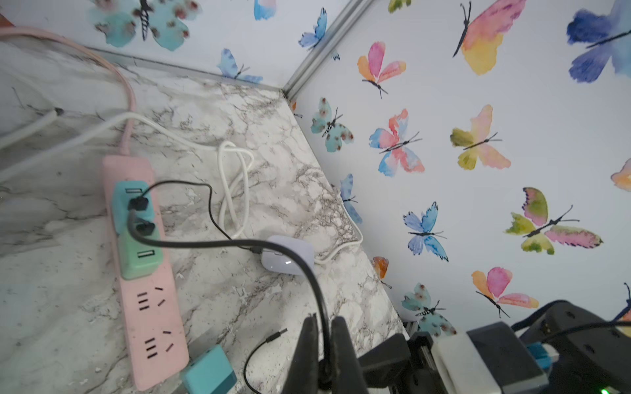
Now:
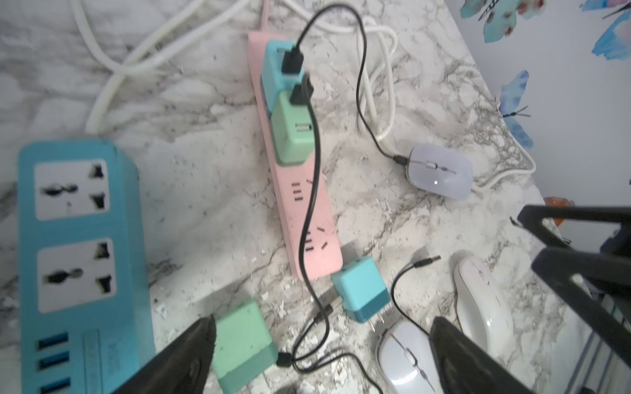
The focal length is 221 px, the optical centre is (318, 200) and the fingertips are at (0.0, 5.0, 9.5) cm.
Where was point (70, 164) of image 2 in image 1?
out of view
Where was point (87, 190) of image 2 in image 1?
out of view
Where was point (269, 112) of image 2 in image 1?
[117, 233]
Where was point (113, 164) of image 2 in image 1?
out of view
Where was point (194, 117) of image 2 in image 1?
[20, 237]
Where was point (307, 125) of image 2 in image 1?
[150, 251]
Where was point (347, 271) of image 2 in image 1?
[194, 366]
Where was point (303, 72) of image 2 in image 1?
[149, 208]
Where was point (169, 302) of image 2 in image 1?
out of view
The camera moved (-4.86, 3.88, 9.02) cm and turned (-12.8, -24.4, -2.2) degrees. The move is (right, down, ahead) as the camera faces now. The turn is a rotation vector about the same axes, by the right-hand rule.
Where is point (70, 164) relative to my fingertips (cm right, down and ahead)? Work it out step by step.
Match in image 1: out of view, so can't triangulate
Depth by eye ~ 14.0 cm
Right of the camera = (x - centre x) * depth / focal length = (70 - 318) * 14.0 / 221 = -15.7 cm
Down from the camera = (y - centre y) * depth / focal length = (164 - 200) * 14.0 / 221 = -2.3 cm
Offset = (right, down, depth) - fingertips = (-15.7, -2.3, 14.0) - (0.0, 5.0, 9.5) = (-15.7, -7.3, 4.5) cm
Is that point where the fingertips would close? no
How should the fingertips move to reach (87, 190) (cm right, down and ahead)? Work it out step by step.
Match in image 1: out of view, so can't triangulate
Depth by eye ~ 14.1 cm
Right of the camera = (x - centre x) * depth / focal length = (87 - 318) * 14.1 / 221 = -14.7 cm
Down from the camera = (y - centre y) * depth / focal length = (190 - 200) * 14.1 / 221 = -0.6 cm
Offset = (right, down, depth) - fingertips = (-14.7, -0.6, 14.1) - (0.0, 5.0, 9.5) = (-14.7, -5.6, 4.6) cm
Is that point where the fingertips would close? no
